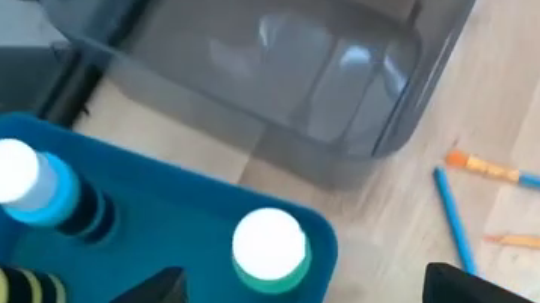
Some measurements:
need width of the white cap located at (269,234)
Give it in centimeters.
I'd estimate 2.8 cm.
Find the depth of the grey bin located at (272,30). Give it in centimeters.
31.8 cm or so.
